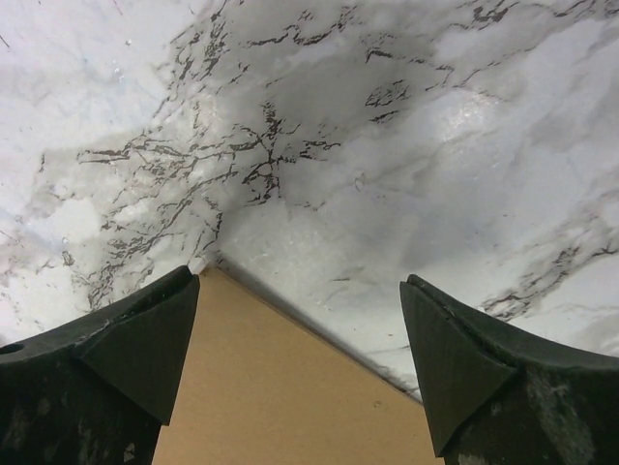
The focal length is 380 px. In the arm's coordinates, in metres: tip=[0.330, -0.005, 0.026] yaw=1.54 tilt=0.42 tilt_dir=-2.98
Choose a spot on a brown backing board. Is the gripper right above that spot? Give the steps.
Brown backing board: at (269, 396)
Spot straight below the gripper: (301, 268)
Gap right in the image ≈ -0.020 m
Gap up in the image ≈ -0.083 m
Image right, in the arm's axes = (cos(yaw), sin(yaw)) = (cos(1.54), sin(1.54)) = (0.031, 1.000)
Image up, in the arm's axes = (-sin(yaw), cos(yaw)) = (-1.000, 0.031)
Move = gap right · image right + gap up · image up = -0.020 · (0.031, 1.000) + (-0.083) · (-1.000, 0.031) = (0.082, -0.023) m
Target = tip + move = (0.330, -0.005) + (0.082, -0.023) = (0.412, -0.028) m
Distance to move = √(0.082² + (-0.023)²) = 0.085 m
Lined up (within 0.02 m)? 0.085 ≥ 0.02, so no
